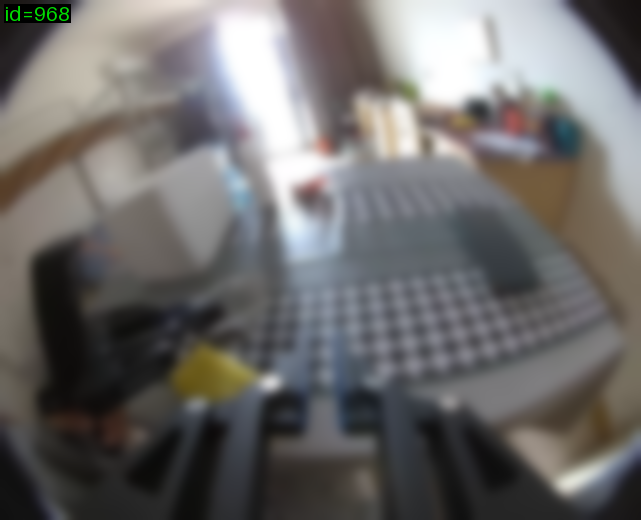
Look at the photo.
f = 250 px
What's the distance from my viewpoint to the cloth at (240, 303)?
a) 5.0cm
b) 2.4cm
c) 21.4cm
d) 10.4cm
c
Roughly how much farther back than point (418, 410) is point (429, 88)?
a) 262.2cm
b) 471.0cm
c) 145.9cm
c
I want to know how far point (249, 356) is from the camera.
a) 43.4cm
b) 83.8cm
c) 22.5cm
c
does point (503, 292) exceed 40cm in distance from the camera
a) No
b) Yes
a
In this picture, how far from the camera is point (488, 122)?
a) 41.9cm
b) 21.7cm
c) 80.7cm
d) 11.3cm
c
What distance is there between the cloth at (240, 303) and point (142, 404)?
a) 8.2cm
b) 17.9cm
b
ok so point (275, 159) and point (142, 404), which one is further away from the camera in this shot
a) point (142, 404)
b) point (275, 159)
b
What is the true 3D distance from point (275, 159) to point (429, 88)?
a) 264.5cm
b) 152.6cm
a
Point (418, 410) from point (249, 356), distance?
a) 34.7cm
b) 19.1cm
b
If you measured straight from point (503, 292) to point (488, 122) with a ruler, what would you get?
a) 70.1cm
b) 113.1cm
b
